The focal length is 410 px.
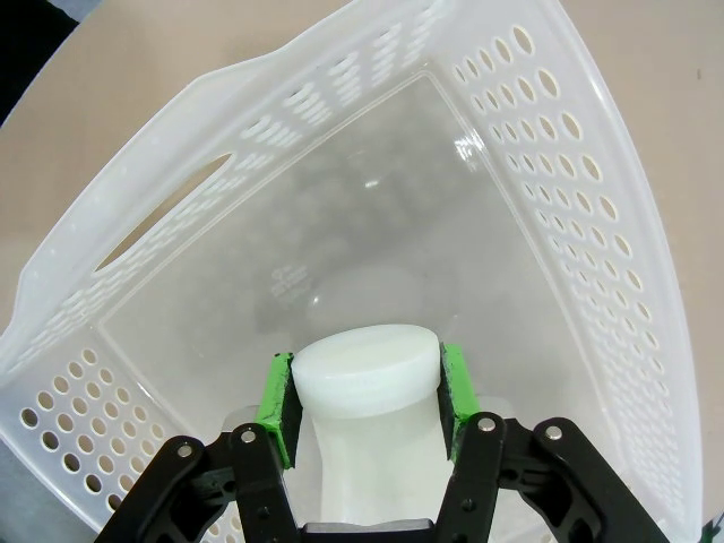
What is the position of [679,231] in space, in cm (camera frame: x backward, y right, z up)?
(-15.9, 15.6, 2.4)

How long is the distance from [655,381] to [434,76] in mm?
141

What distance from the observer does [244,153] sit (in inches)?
3.95

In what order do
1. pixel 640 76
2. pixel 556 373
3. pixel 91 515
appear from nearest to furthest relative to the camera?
1. pixel 91 515
2. pixel 640 76
3. pixel 556 373

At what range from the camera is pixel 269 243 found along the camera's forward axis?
154 millimetres

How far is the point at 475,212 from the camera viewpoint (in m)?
0.15

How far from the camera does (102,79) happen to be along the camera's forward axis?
0.411ft

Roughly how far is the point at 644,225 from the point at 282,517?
10.8 cm

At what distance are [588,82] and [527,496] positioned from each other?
0.346ft

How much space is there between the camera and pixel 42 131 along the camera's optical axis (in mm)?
129

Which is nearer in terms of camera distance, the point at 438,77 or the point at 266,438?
the point at 266,438

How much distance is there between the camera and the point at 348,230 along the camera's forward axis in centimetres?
15.4

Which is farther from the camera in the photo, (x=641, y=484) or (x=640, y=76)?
(x=641, y=484)

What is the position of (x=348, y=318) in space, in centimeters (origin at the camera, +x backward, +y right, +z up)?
(-16.5, -0.6, -1.5)

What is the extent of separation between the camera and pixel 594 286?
0.450ft

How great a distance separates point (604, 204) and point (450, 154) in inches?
2.55

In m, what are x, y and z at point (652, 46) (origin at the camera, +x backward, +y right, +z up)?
(-0.131, 0.132, 0.106)

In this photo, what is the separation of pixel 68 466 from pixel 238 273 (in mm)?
107

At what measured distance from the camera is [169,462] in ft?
0.30

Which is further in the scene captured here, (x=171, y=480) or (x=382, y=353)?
(x=382, y=353)

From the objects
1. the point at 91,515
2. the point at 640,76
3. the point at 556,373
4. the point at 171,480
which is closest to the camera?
the point at 171,480

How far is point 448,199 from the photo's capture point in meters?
0.15

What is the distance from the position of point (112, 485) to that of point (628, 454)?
274 millimetres
